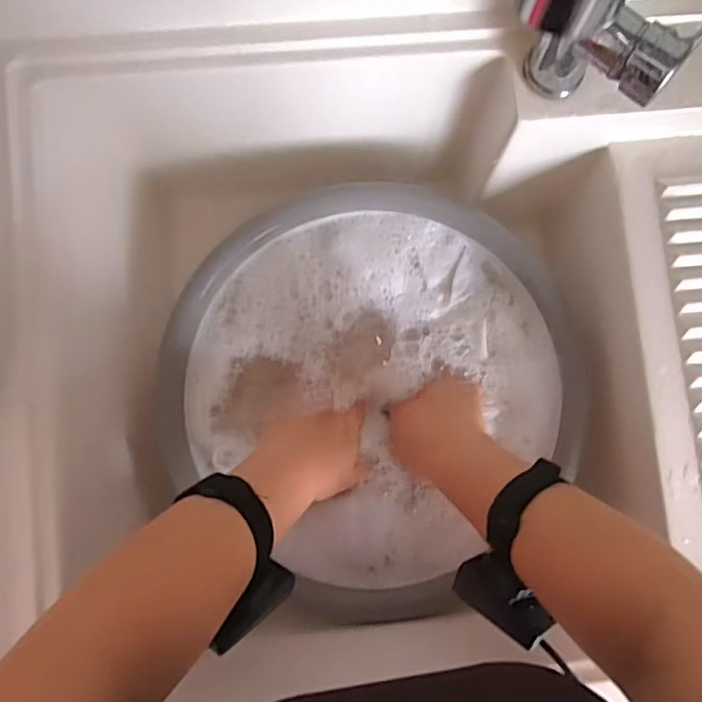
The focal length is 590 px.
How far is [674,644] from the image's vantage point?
255 mm

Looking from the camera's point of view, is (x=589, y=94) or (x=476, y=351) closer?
(x=589, y=94)

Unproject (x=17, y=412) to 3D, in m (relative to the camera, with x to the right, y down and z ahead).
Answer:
(-0.231, 0.044, 0.444)

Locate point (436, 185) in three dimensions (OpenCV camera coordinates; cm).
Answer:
(9.4, -17.6, 63.0)

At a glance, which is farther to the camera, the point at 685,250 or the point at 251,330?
the point at 251,330

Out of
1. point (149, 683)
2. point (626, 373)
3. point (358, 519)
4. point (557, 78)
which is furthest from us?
point (358, 519)

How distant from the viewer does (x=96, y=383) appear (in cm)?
51.4

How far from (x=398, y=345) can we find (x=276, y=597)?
235 millimetres

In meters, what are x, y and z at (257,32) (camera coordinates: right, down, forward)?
(-0.072, -0.255, 0.491)

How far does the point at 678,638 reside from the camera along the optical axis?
0.836 feet

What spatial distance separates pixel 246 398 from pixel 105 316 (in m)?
0.138

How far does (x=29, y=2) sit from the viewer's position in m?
0.466

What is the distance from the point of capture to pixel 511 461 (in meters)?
0.444

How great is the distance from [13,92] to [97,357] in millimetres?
206

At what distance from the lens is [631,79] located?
1.207 ft

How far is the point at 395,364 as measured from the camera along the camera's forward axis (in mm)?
538

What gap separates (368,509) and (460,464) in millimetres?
120

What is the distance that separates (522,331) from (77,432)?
14.91 inches

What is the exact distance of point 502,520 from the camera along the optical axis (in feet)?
1.250

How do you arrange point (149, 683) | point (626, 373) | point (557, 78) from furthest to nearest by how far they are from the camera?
point (626, 373)
point (557, 78)
point (149, 683)

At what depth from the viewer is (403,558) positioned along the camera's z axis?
0.527 metres

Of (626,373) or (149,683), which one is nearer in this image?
(149,683)

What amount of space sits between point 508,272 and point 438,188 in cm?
14.5
